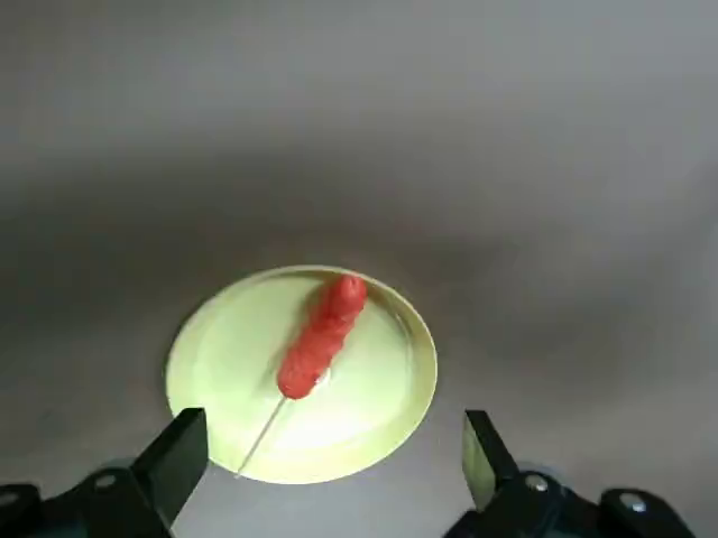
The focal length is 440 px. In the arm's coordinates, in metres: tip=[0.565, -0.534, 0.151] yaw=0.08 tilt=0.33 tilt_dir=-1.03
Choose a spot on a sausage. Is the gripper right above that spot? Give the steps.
Sausage: at (322, 334)
Where the gripper would land: (318, 262)
Gap right in the picture: about -0.001 m
Gap up in the picture: about -0.041 m
Picture right, in the arm's axes = (cos(yaw), sin(yaw)) = (cos(0.08), sin(0.08)) = (0.997, 0.080)
Picture up, in the arm's axes = (-sin(yaw), cos(yaw)) = (-0.080, 0.997)
Move = gap right * picture right + gap up * picture up = -0.001 * (0.997, 0.080) + (-0.041) * (-0.080, 0.997) = (0.002, -0.041) m
New position = tip + move = (0.565, -0.534) + (0.002, -0.041) = (0.567, -0.575) m
Distance to move = sqrt(0.002^2 + (-0.041)^2) = 0.041 m
Lined up (within 0.02 m)? 0.041 >= 0.02, so no
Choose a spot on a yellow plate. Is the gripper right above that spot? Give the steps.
Yellow plate: at (370, 416)
Where the gripper would land: (318, 262)
Gap right in the picture: about 0.034 m
Gap up in the picture: about -0.129 m
Picture right, in the arm's axes = (cos(yaw), sin(yaw)) = (cos(0.08), sin(0.08)) = (0.997, 0.080)
Picture up, in the arm's axes = (-sin(yaw), cos(yaw)) = (-0.080, 0.997)
Move = gap right * picture right + gap up * picture up = 0.034 * (0.997, 0.080) + (-0.129) * (-0.080, 0.997) = (0.044, -0.126) m
New position = tip + move = (0.565, -0.534) + (0.044, -0.126) = (0.609, -0.660) m
Distance to move = sqrt(0.044^2 + (-0.126)^2) = 0.133 m
Lined up (within 0.02 m)? 0.133 >= 0.02, so no
